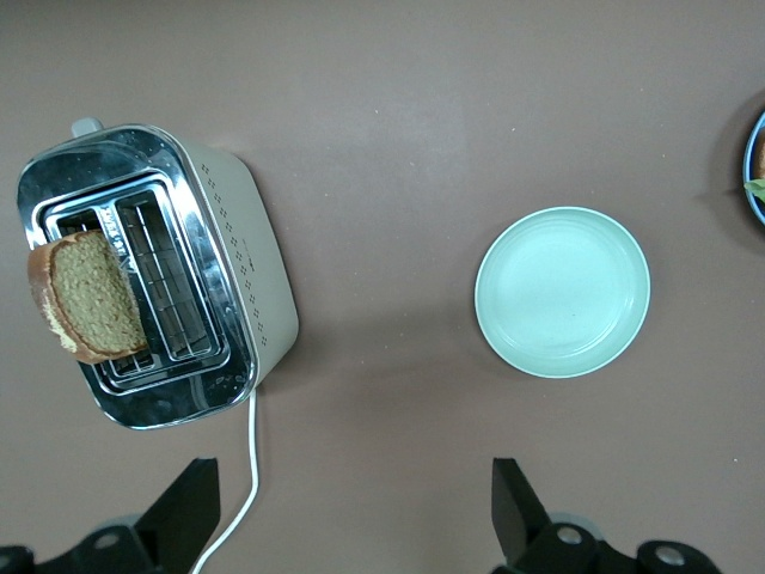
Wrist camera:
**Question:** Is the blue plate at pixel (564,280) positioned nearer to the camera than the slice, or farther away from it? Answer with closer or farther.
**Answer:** farther

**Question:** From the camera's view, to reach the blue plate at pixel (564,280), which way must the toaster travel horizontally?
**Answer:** right

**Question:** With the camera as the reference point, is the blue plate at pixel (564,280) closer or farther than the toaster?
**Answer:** farther

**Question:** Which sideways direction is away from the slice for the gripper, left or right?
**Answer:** right

